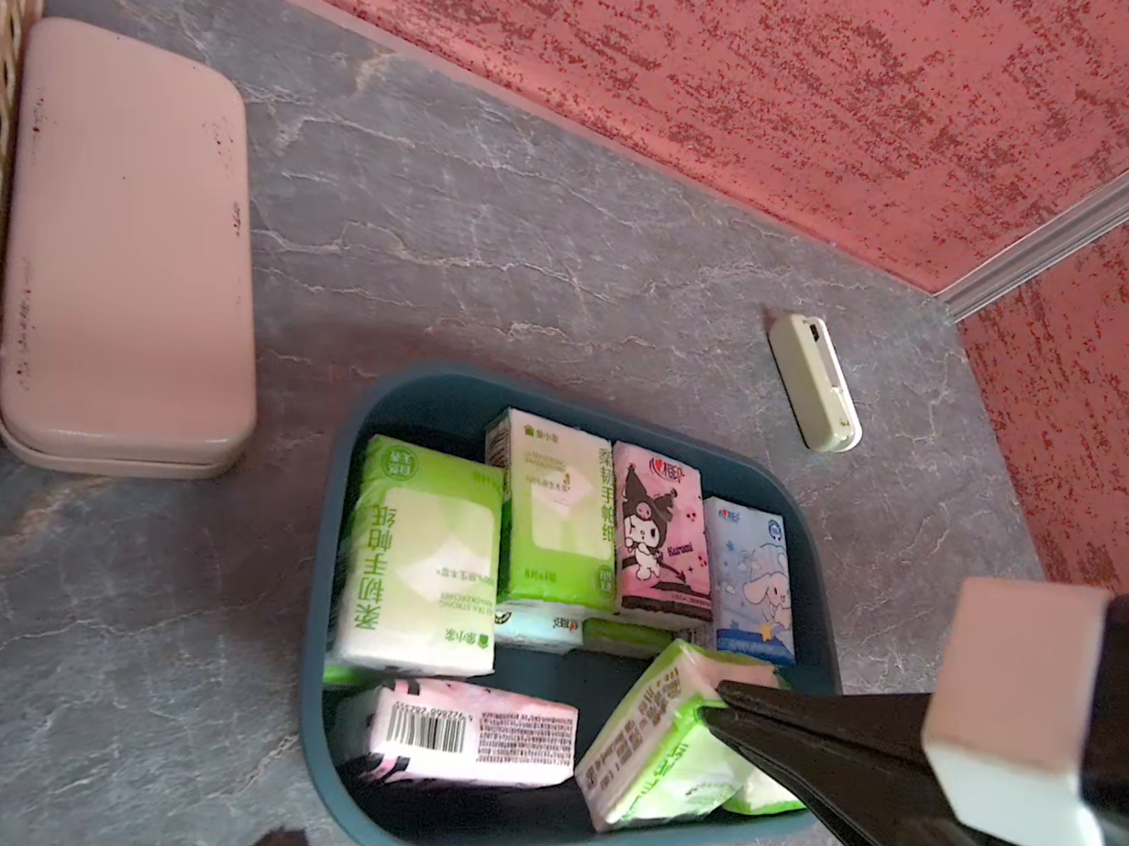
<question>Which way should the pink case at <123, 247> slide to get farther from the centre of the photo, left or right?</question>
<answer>Left.</answer>
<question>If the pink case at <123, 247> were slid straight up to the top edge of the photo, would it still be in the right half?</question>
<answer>No.</answer>
